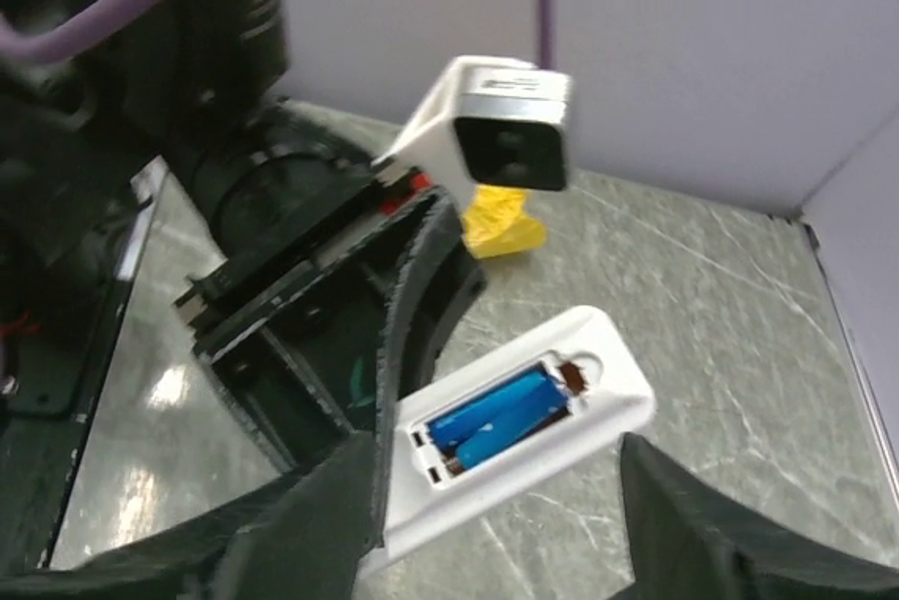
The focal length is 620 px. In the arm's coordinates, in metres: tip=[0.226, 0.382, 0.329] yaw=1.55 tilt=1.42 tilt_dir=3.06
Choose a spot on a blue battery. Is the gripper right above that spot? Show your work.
Blue battery: pixel (457, 425)
Going straight down, the gripper lands at: (430, 528)
Error right in the image ~ 0.003 m
Error up in the image ~ 0.030 m
Image right, in the arm's axes = (cos(yaw), sin(yaw)) = (cos(1.55), sin(1.55)) = (0.021, 1.000)
Image up, in the arm's axes = (-sin(yaw), cos(yaw)) = (-1.000, 0.021)
Move = error right * image right + error up * image up = 0.003 * (0.021, 1.000) + 0.030 * (-1.000, 0.021) = (-0.030, 0.004) m
New position = tip + move = (0.226, 0.382) + (-0.030, 0.004) = (0.196, 0.386) m
Length of the move = sqrt((-0.030)**2 + 0.004**2) = 0.030 m
Lined up (within 0.02 m)? 0.030 >= 0.02, so no
